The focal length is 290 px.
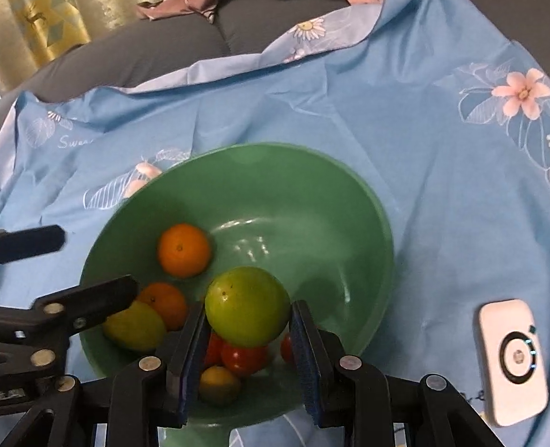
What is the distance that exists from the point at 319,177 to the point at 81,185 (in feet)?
1.22

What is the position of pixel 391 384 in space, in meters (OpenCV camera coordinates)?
(0.035, 0.047, 0.071)

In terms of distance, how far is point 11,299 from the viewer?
0.863 feet

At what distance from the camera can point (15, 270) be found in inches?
11.74

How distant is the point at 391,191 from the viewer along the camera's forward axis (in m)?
0.28

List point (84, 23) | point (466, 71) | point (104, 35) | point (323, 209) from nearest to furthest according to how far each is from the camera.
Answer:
point (323, 209), point (466, 71), point (104, 35), point (84, 23)

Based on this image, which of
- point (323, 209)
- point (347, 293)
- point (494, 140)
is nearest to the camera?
point (347, 293)

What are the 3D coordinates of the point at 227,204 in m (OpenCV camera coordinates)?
(-0.042, -0.017, 0.257)

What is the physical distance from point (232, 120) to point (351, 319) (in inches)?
13.45

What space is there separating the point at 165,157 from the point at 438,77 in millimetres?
481

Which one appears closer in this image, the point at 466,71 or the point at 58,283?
the point at 58,283

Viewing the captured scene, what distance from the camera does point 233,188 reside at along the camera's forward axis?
250 mm

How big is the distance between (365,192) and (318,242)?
0.07 meters

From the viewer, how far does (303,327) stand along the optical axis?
0.325 ft

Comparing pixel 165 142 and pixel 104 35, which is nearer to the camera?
pixel 165 142

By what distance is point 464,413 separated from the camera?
52mm

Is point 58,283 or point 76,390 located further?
point 58,283

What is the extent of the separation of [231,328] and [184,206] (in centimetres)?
17.1

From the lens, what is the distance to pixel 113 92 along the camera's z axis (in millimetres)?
477

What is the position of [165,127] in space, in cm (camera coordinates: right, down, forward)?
(-18.5, -16.6, 45.5)

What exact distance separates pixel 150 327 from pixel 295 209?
0.481ft

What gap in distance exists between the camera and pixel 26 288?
0.27 meters

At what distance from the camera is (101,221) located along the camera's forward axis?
321 mm
